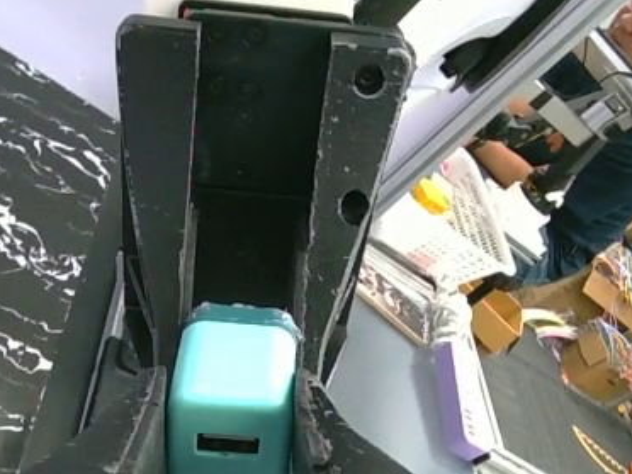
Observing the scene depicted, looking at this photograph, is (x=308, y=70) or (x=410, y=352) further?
(x=410, y=352)

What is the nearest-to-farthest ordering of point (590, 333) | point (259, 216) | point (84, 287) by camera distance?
1. point (259, 216)
2. point (84, 287)
3. point (590, 333)

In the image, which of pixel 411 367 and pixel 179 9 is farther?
pixel 411 367

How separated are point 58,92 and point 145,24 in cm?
64.1

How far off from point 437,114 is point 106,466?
82.8cm

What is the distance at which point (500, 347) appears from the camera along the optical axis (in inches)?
105.73

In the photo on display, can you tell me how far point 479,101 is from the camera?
857 mm

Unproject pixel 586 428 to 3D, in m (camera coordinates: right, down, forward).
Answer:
(1.332, 0.954, 3.347)

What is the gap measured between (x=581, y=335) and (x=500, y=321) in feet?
4.354

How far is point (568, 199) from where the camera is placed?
1.721 meters

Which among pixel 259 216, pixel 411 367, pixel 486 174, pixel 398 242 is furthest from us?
pixel 486 174

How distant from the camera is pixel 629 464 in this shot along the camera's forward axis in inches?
135.21

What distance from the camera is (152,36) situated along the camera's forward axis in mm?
169

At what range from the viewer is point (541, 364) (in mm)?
3470

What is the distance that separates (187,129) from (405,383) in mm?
723

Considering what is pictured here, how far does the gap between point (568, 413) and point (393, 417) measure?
2.843 meters

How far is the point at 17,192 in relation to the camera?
23.65 inches

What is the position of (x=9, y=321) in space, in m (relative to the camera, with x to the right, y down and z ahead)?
(-0.245, 0.067, 0.502)

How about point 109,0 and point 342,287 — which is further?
point 109,0

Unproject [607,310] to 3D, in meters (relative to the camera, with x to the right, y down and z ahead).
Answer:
(1.555, 0.403, 3.720)

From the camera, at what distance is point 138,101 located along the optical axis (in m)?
0.172

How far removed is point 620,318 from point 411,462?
11.055ft

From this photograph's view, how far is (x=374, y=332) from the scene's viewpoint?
87.7 centimetres
